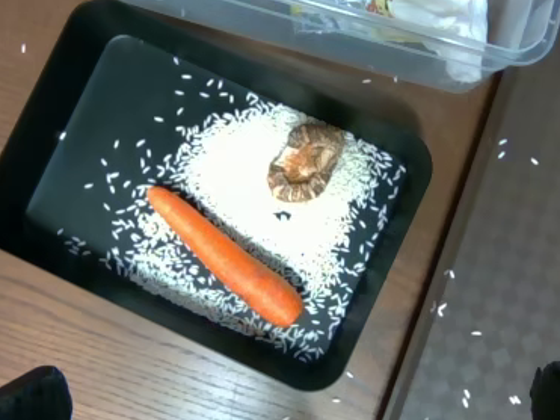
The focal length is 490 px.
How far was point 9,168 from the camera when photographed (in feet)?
1.171

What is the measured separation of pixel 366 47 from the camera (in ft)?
1.088

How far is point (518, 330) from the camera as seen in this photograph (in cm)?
34.9

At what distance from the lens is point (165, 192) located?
0.355 metres

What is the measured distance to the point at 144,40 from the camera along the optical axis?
0.378 m

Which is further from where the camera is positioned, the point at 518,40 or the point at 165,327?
the point at 165,327

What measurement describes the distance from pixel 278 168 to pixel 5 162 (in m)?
0.193

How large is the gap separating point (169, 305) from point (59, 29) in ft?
0.747

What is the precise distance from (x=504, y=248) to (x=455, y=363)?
0.302 ft

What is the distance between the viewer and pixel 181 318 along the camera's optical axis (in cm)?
36.1

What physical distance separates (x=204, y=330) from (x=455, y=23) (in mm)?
283

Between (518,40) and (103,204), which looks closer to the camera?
(518,40)

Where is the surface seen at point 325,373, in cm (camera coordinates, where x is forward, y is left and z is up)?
(35.1, -3.3, -11.8)

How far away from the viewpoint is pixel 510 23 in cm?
32.3

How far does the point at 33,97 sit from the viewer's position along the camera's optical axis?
1.161 ft

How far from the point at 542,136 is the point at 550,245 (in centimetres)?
8.2

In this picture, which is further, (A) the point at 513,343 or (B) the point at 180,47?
(B) the point at 180,47

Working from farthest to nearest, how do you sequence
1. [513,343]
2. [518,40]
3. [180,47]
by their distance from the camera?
[180,47] → [513,343] → [518,40]

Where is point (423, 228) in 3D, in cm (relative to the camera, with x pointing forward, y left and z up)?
(35.9, -10.6, -1.4)

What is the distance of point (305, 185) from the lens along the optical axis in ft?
1.148

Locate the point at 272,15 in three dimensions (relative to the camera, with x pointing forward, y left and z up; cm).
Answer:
(31.5, 0.4, 12.4)

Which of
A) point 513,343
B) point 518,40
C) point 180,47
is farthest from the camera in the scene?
point 180,47

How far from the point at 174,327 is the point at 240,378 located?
6.1cm
